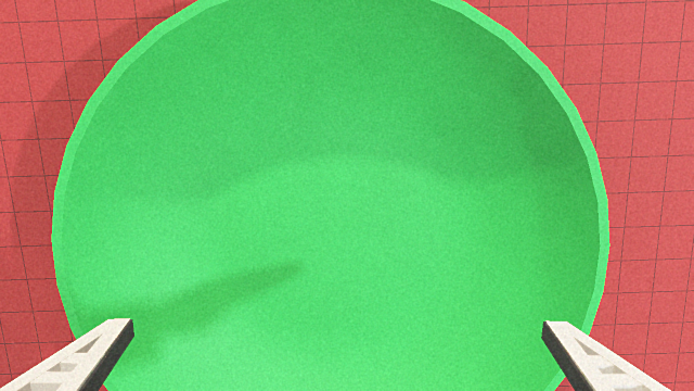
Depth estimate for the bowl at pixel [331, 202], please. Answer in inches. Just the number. 7.9
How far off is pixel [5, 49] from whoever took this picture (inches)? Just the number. 7.5
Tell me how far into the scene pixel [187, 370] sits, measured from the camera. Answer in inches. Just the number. 7.9
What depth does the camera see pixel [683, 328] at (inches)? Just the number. 8.6
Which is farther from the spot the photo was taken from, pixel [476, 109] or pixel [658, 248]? pixel [658, 248]
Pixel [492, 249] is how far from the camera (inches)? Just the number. 7.9
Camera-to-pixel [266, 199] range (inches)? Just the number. 7.8
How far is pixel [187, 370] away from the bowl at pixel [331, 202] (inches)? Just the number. 3.1
